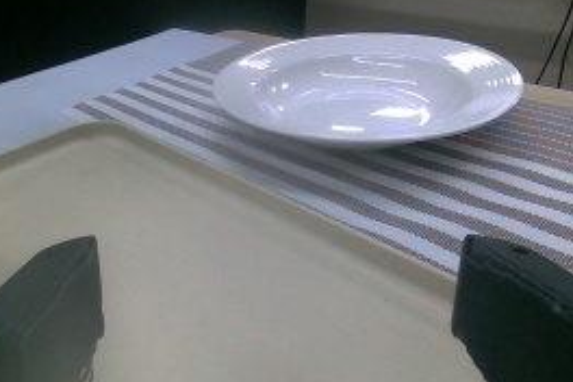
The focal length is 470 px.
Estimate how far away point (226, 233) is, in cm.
25.2
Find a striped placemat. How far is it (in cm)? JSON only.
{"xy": [563, 181], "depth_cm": 27.1}
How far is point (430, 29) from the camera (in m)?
1.377
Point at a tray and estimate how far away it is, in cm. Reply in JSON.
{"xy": [289, 380], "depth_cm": 17.7}
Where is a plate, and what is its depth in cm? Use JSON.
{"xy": [365, 90], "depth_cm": 37.7}
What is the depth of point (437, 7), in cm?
133.9
